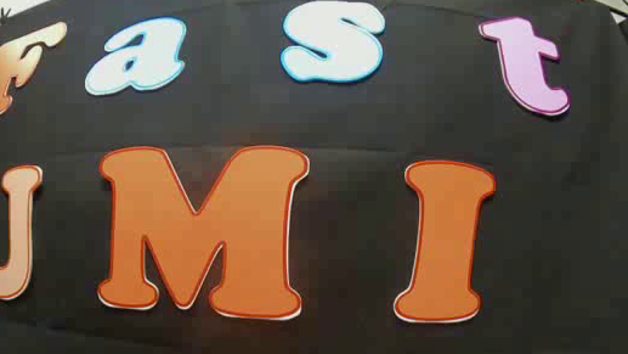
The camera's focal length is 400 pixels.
How far into the scene is the point at [352, 124], counting from the camera? Answer in m.
0.657 m
How far into the scene is the point at [56, 348], counting from the camera? Answer in m.
0.576 m
How far into the scene is the point at [262, 127], counting from the camera? Answer in m.
0.655 m
